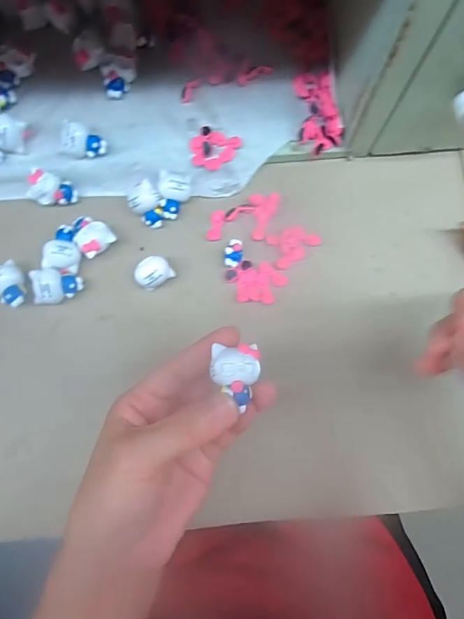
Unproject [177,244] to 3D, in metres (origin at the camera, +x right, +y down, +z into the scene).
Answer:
(-0.043, -0.052, 0.327)

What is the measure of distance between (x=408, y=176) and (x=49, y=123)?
0.938ft

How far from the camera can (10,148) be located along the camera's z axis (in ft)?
1.032

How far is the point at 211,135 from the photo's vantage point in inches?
12.65

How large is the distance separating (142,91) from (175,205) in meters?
0.095

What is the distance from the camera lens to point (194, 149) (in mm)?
322

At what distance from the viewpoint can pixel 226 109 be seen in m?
0.326

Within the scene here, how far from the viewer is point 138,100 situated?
0.326 m

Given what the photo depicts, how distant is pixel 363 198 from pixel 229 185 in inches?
4.18

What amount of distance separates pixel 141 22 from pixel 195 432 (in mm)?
318

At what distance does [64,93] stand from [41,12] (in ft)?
0.204

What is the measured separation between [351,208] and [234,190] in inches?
3.69

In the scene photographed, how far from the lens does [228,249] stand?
1.024ft

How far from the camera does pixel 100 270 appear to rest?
1.039 feet

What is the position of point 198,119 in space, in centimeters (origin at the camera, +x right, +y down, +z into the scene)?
(-2.7, -14.9, 32.6)

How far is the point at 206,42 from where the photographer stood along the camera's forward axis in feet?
1.093

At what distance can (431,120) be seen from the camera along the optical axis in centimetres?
30.1

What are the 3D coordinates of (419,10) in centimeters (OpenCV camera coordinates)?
(9.4, -15.0, 20.7)
